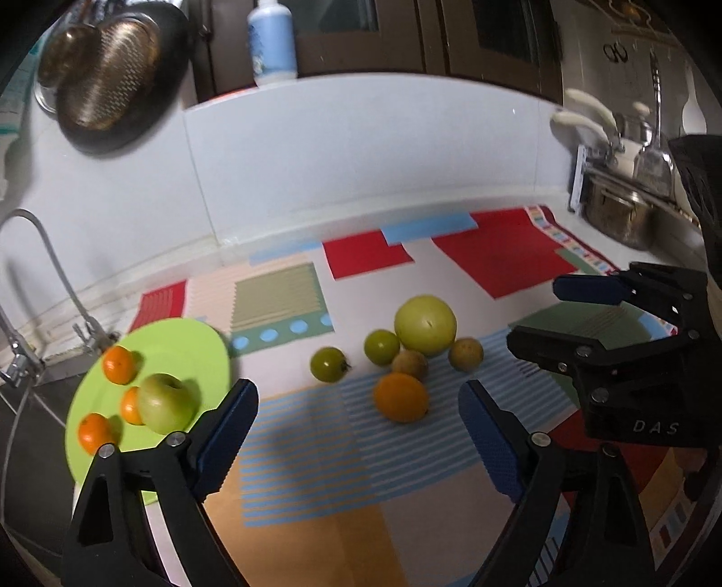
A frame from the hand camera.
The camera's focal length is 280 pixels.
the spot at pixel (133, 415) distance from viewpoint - 6.5 inches
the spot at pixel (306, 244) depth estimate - 15.1 inches
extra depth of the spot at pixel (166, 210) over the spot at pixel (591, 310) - 2.6 inches
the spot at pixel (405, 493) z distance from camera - 5.5 inches
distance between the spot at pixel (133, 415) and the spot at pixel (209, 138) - 12.8 inches
